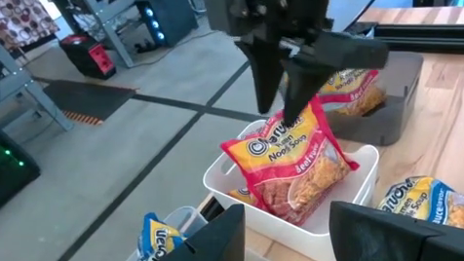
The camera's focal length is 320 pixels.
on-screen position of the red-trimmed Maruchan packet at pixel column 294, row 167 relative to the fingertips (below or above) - above
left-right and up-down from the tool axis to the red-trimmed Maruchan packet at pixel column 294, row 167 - 35 mm right, 79 mm down
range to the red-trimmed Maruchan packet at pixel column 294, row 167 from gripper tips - 272 mm
